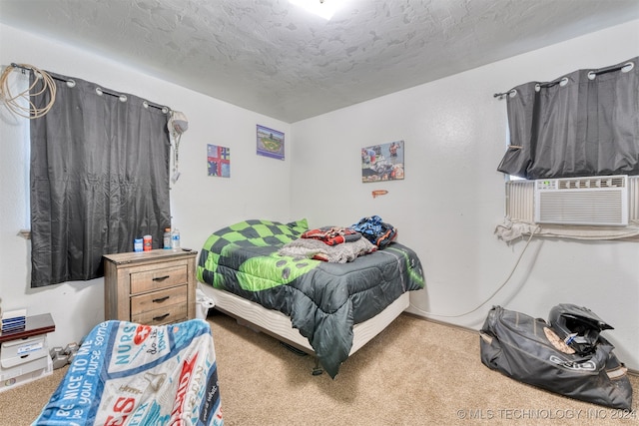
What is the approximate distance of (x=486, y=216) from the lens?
2.22 metres

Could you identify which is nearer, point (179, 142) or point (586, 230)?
point (586, 230)

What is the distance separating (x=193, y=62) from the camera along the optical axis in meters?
2.16

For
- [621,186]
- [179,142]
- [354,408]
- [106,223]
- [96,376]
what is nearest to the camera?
[96,376]

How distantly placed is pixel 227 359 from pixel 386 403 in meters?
1.18

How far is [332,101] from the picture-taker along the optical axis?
2961 mm

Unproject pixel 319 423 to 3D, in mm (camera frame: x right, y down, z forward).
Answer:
(-3, 1125, 1335)

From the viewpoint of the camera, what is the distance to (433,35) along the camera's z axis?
6.01 ft

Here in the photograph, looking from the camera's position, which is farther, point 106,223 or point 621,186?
point 106,223

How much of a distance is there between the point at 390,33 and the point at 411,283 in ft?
6.71

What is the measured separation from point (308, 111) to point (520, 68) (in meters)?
2.17

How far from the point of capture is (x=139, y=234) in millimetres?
2252

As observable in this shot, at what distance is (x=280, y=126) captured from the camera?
142 inches

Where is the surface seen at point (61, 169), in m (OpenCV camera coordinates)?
(-1.90, -0.32, 1.84)

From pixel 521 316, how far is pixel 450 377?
735 mm

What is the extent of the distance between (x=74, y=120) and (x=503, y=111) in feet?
11.3

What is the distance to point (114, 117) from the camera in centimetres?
209

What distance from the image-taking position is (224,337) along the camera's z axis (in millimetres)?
2223

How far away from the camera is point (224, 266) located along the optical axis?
7.85 ft

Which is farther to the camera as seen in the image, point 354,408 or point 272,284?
point 272,284

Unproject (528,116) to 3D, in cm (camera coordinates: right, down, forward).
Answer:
(166, -77, 198)

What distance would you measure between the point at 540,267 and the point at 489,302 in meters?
0.49

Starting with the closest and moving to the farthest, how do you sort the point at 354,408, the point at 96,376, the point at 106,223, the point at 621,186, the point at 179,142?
the point at 96,376, the point at 354,408, the point at 621,186, the point at 106,223, the point at 179,142
